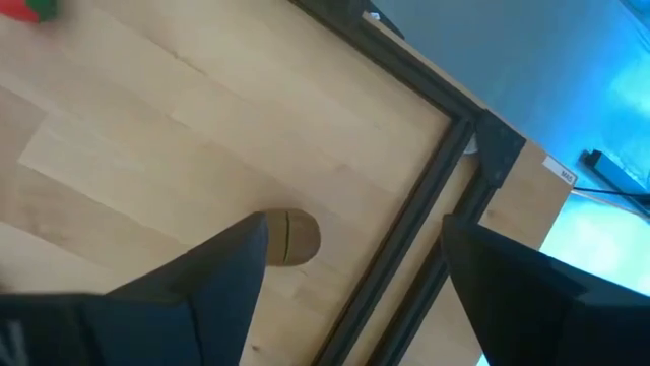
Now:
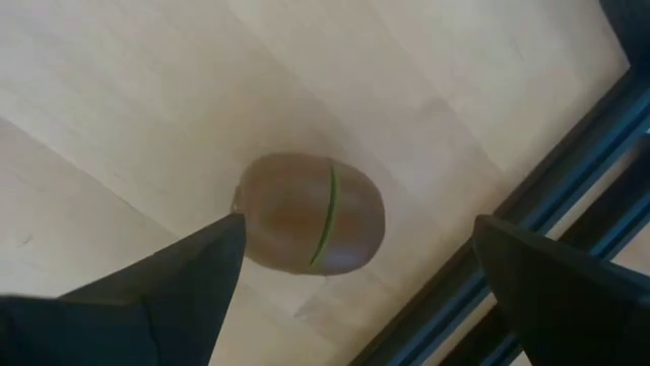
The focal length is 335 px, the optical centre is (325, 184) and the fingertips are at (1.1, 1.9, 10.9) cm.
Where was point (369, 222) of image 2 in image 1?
[309, 234]
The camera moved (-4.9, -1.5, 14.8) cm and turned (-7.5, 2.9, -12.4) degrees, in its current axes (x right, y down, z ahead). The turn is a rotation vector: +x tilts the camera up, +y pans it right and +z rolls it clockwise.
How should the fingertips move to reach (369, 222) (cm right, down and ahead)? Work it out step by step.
Match in image 1: (309, 234)
Lens distortion: small
Without the rotation = (309, 234) rotated by (7.5, -2.9, 12.4) degrees = (287, 184)
Shift in x = 287 − 369 = -82 px
Pixels from centre = 287 − 325 = -38 px
Depth = (focal length × move right − pixels from centre × move ahead) / shift = (335 × (-4.9) − (-38) × 14.8) / (-82) = (-1641.5 − (-562.4)) / (-82) = -1079.1 / (-82) = 13.2 cm
Right of the camera = (x − centre x) × depth / focal length = (369 − 325) × 13.2 / 335 = 1.7 cm
Down from the camera = (y − centre y) × depth / focal length = (222 − 184) × 13.2 / 335 = 1.5 cm
Offset = (right, down, depth) − fingertips = (1.7, 1.5, 13.2) − (1.1, 1.9, 10.9) = (0.6, -0.4, 2.3) cm
Would closing now pinch that exact spot? no
